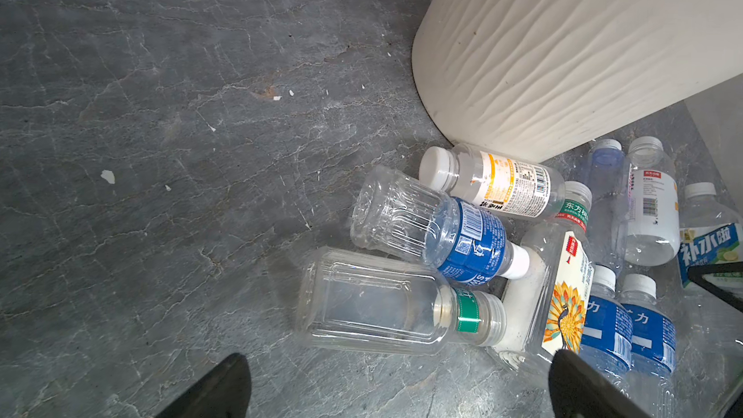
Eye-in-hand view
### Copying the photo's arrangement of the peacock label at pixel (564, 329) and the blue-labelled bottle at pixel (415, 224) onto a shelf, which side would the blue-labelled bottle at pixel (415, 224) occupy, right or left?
left

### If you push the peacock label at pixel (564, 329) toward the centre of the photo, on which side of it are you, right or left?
right

